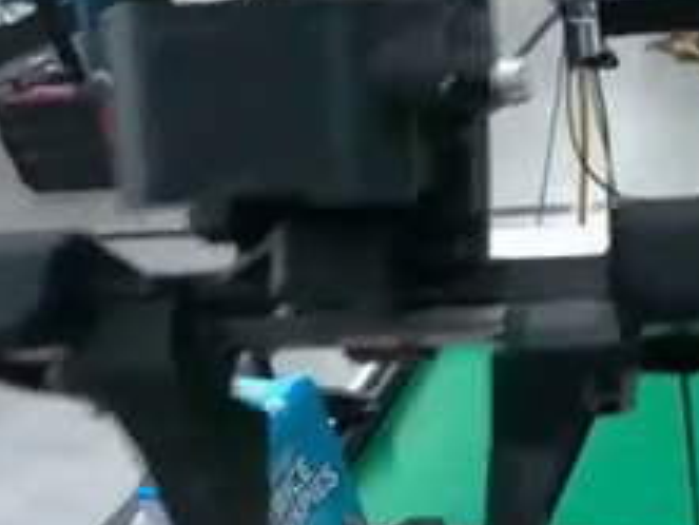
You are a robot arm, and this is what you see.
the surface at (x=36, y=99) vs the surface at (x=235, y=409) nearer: The surface at (x=235, y=409)
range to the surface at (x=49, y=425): 2.67 m
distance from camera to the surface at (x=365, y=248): 0.22 m
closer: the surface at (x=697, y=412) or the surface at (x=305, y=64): The surface at (x=305, y=64)
